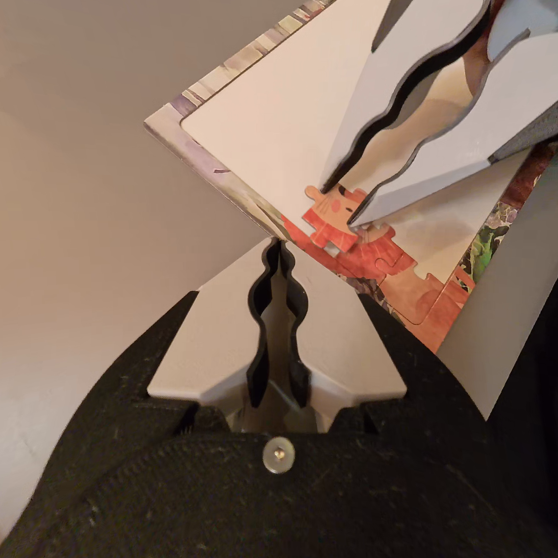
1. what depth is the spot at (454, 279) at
6.7 inches
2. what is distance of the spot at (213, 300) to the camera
3.7 inches
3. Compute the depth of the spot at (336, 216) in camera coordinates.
6.3 inches
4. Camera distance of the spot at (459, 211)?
7.1 inches
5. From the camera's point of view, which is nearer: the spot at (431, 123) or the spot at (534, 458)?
the spot at (534, 458)
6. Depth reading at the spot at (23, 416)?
4.9 inches
